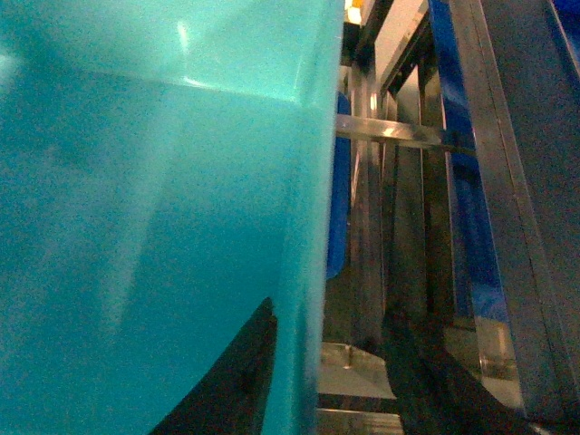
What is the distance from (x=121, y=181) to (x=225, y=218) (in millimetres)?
62

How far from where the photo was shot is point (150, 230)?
0.18 m

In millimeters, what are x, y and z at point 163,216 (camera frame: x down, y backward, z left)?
(-4, -183, 67)

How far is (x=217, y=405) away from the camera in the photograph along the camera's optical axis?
0.216ft

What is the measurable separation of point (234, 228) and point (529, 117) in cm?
24.7

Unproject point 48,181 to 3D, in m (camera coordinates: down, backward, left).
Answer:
(-0.024, -0.201, 0.138)

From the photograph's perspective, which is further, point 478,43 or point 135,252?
point 478,43

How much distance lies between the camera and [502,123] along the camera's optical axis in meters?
0.28

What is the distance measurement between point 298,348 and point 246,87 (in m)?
0.17

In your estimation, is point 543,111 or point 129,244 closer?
point 129,244

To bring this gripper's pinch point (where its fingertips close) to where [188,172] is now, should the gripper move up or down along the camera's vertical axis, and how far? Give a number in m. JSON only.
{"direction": "up", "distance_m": 0.051}

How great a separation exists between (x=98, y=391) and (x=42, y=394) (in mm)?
24

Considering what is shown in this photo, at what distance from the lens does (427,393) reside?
7.5 cm

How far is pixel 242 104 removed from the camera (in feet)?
0.68

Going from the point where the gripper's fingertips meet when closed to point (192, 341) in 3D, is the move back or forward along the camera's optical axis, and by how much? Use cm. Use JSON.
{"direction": "forward", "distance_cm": 7.8}

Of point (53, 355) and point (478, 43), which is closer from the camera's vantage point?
point (53, 355)

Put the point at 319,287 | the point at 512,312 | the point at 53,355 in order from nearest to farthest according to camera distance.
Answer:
1. the point at 319,287
2. the point at 53,355
3. the point at 512,312

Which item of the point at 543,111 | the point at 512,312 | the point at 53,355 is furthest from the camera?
the point at 543,111

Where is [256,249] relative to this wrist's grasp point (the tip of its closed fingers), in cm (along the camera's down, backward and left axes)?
(-0.9, -9.5, 3.1)

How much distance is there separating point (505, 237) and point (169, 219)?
215mm

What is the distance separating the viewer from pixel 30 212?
0.18 metres

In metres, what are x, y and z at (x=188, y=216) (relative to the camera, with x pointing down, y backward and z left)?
(-0.004, -0.184, 0.055)

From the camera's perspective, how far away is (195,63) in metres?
0.21

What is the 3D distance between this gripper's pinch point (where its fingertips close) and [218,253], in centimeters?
9.6

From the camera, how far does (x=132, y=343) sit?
0.567ft

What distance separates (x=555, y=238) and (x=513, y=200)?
0.117 feet

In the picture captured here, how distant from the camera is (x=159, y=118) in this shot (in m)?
0.20
